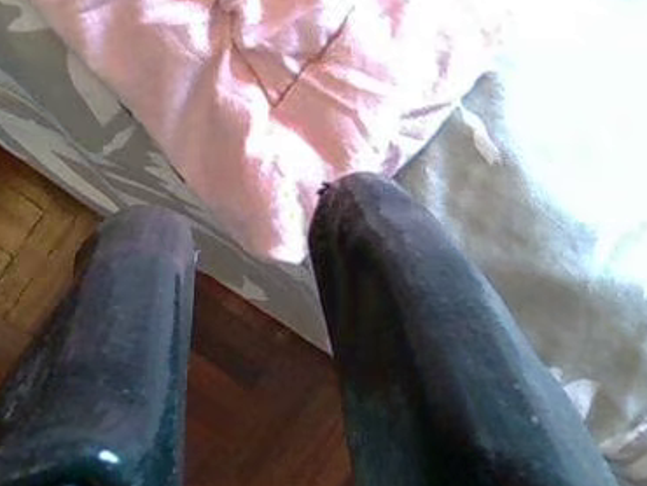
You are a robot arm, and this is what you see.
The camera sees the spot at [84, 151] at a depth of 13 in.
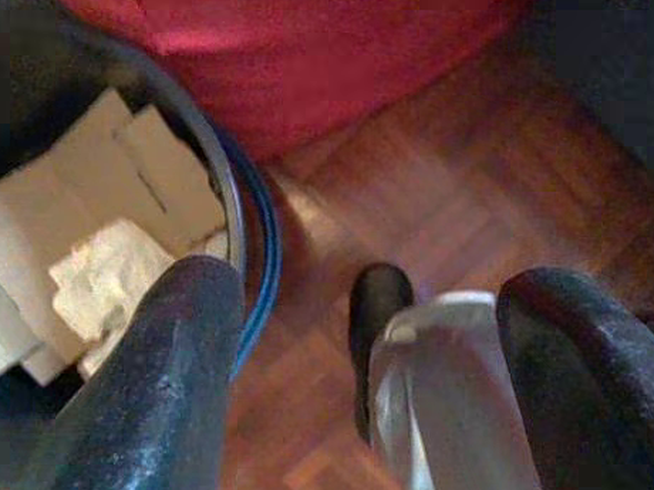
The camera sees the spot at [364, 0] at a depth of 16 in.
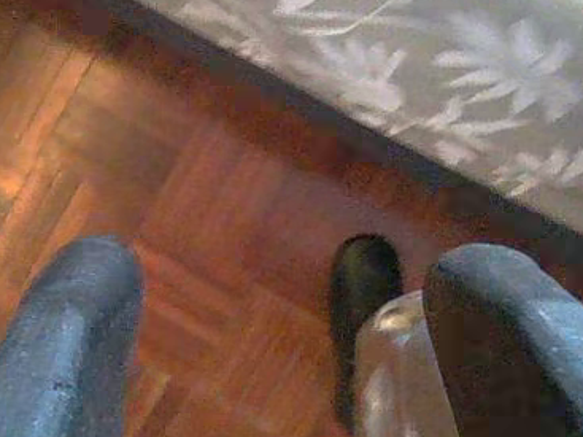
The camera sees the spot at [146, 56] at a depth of 27 in.
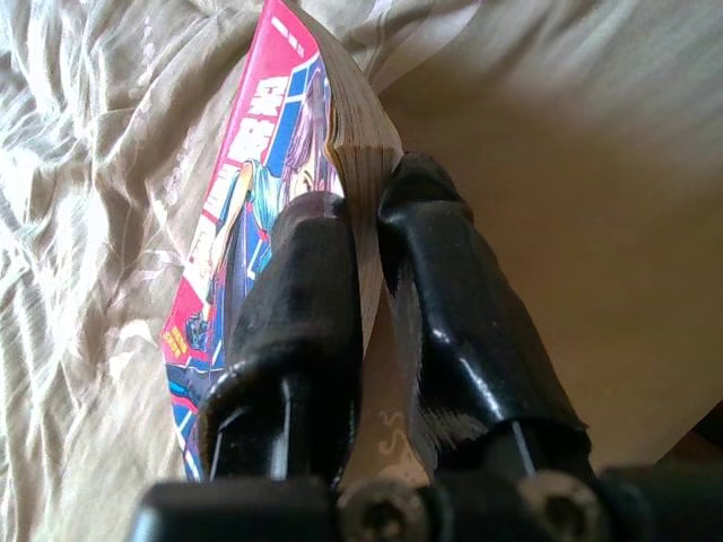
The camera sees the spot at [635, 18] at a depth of 5 in.
